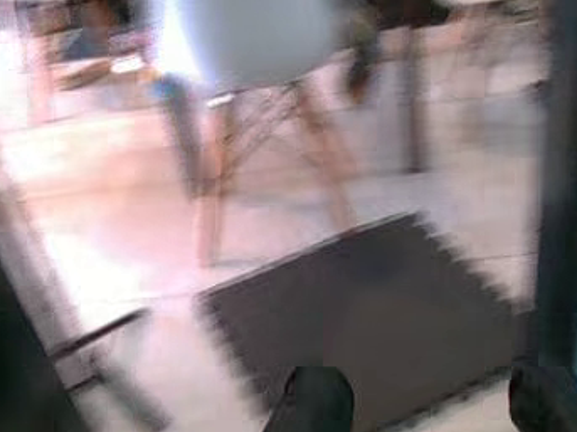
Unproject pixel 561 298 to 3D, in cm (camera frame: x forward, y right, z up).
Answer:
(88.4, 36.5, -10.9)

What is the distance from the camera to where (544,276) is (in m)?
0.940

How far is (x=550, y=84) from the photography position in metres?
0.832

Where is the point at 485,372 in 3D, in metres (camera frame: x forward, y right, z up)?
(1.119, 0.331, -0.263)

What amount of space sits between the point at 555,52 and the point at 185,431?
0.805 m

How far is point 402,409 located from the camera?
1085 millimetres

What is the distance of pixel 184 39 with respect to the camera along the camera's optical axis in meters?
1.310

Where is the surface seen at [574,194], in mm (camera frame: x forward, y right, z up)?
(808, 346, 28)

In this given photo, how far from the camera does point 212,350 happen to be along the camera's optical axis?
1.296 meters

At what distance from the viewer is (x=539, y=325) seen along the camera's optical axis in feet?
3.255

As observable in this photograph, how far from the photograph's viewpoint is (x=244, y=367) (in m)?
1.227

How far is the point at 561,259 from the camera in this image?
86.7cm

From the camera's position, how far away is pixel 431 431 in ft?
3.455
